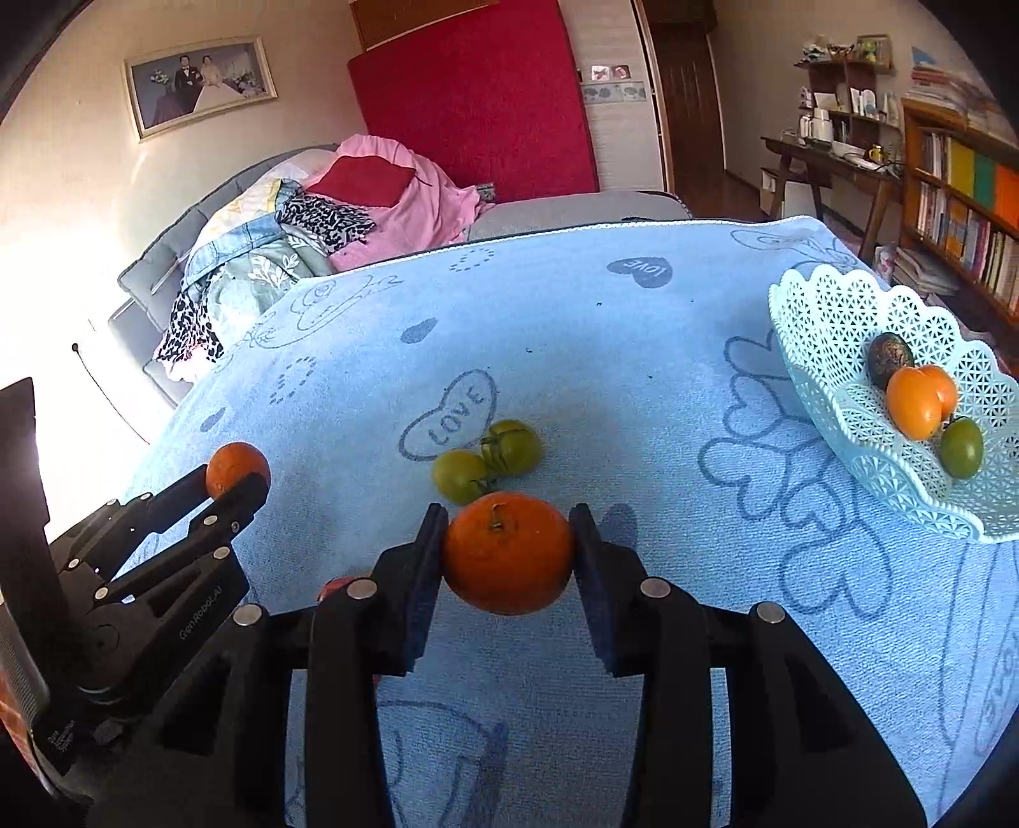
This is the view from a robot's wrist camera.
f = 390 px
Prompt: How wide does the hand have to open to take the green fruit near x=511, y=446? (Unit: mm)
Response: 30

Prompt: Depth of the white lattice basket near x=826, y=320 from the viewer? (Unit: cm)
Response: 18.8

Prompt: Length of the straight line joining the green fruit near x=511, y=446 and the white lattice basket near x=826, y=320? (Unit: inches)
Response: 8.8

